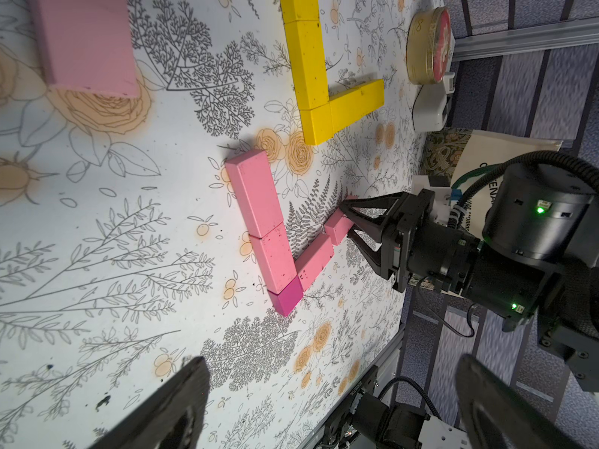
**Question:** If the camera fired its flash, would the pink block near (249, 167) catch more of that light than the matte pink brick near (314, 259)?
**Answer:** Yes.

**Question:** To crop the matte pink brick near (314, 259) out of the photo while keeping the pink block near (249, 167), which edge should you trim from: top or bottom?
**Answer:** Bottom.

